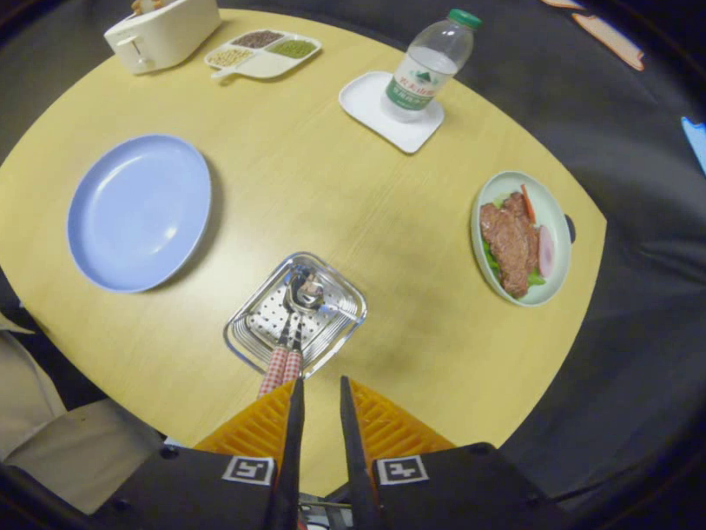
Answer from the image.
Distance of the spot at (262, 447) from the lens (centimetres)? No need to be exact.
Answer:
7
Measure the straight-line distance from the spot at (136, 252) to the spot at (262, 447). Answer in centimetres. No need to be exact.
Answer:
32
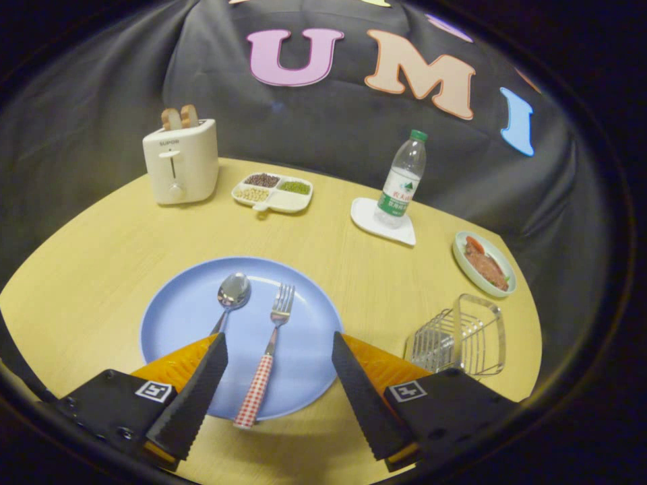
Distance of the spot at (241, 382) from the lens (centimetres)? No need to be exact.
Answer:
16
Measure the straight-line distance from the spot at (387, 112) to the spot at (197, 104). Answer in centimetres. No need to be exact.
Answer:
63
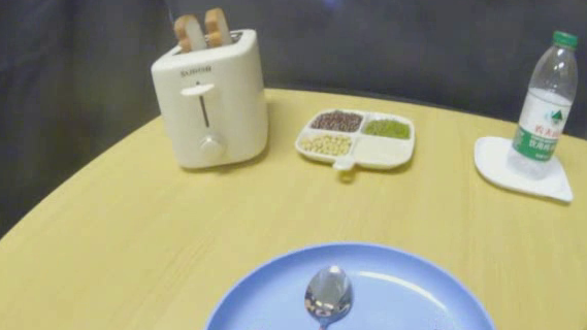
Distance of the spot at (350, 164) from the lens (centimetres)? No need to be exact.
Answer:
41
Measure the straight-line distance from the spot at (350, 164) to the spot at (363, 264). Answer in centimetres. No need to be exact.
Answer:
17
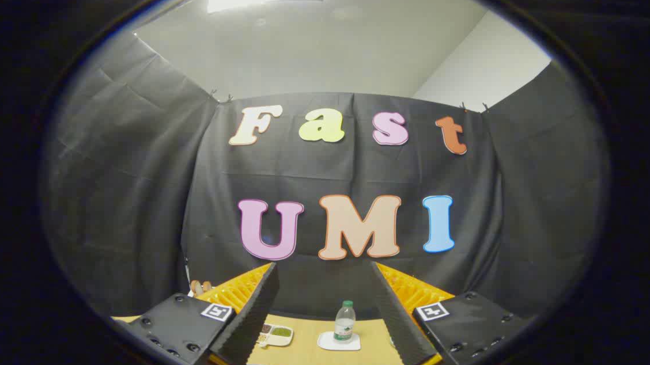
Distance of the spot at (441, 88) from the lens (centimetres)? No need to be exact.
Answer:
180
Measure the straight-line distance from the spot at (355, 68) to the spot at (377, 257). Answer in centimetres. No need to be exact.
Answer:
262
